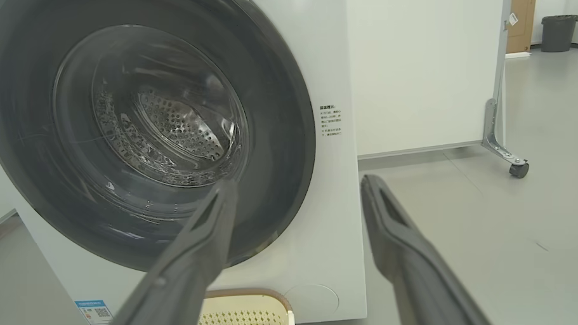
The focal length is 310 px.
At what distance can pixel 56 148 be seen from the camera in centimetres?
48.0

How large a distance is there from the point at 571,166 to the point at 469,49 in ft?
1.690

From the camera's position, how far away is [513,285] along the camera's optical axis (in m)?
0.652

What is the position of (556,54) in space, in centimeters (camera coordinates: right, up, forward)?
(221.4, 89.1, 243.5)

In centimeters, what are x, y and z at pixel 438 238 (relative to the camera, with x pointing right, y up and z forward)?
(39.0, -19.8, 82.0)

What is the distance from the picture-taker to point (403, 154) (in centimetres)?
127.4

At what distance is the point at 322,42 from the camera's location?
0.392 m

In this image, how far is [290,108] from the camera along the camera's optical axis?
1.300 ft

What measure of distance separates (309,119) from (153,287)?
1.108 feet

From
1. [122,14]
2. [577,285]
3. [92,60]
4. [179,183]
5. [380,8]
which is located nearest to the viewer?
[122,14]

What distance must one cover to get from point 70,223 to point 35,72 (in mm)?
231

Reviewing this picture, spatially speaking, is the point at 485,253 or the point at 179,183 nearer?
the point at 179,183

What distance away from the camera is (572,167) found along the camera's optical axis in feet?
3.231

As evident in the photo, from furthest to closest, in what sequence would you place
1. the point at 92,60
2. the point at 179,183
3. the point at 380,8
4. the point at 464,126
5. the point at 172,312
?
the point at 464,126
the point at 380,8
the point at 179,183
the point at 92,60
the point at 172,312

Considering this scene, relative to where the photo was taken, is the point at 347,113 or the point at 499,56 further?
the point at 499,56

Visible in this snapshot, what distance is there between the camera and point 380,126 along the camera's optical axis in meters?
1.101

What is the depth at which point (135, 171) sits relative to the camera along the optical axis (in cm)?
54.4

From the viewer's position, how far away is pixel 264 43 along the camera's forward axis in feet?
1.180

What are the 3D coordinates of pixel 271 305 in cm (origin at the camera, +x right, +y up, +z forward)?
(-3.0, -25.1, 57.1)

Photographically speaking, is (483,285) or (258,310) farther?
(483,285)

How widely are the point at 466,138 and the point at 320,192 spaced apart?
0.883 m

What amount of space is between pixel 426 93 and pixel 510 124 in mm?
618

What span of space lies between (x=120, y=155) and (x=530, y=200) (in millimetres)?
1048
